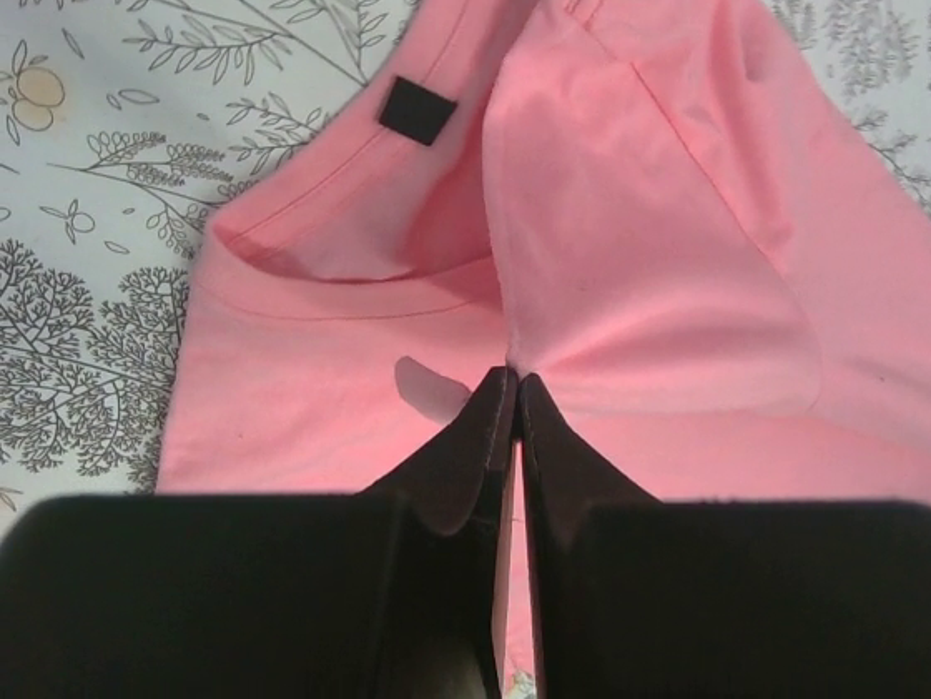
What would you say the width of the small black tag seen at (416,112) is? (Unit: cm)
1.9

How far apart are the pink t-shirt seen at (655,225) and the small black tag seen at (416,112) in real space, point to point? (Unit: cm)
10.5

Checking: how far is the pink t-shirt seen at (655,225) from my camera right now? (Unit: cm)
25.6

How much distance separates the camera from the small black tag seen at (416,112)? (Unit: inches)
8.0

